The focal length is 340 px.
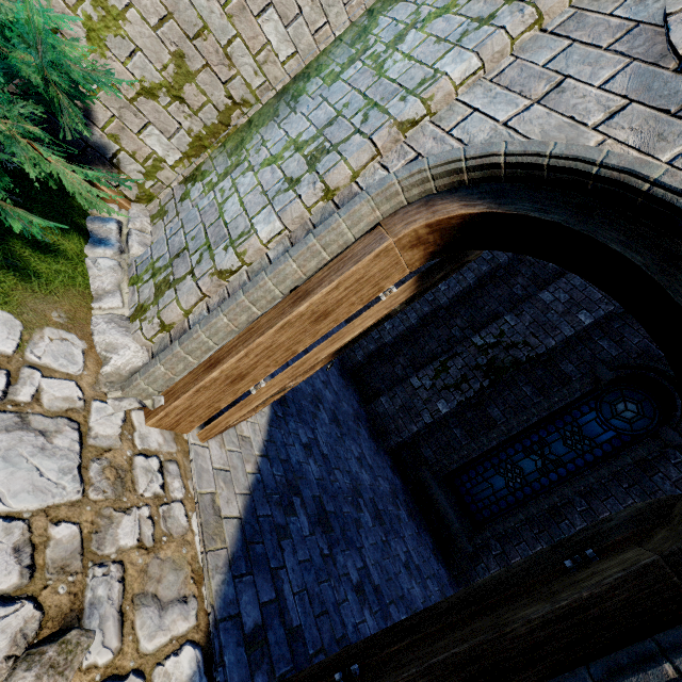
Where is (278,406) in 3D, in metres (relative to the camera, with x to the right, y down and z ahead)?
(-0.75, 0.79, 4.12)

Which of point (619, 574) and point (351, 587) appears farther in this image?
point (351, 587)

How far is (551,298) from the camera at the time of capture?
21.2 ft

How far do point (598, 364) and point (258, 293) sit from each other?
6.08 metres

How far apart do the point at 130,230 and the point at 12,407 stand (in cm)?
219

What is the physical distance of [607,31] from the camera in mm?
1734

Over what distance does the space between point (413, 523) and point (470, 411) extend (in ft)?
7.62

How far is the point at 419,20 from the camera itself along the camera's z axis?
2.37 metres

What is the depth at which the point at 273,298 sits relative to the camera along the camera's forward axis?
6.86 ft

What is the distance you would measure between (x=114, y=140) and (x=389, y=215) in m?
2.99

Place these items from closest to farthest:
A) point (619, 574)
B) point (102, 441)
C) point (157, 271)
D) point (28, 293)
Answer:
1. point (619, 574)
2. point (102, 441)
3. point (28, 293)
4. point (157, 271)

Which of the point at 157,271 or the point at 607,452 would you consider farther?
the point at 607,452

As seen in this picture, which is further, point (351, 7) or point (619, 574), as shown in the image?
point (351, 7)

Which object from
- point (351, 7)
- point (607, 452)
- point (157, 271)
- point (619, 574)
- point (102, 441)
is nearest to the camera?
point (619, 574)

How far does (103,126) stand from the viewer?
315 centimetres

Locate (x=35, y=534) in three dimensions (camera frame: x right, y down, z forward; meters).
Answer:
(-1.35, 0.85, 1.50)

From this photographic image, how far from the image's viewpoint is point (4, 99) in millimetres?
2049

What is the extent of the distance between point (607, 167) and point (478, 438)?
558 cm

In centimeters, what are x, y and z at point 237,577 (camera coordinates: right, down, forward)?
(-67, 153, 221)

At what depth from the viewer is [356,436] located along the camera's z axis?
5887 mm

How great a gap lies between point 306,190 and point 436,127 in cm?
87

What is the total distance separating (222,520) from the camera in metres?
2.38

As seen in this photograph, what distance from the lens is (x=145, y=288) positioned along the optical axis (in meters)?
2.71
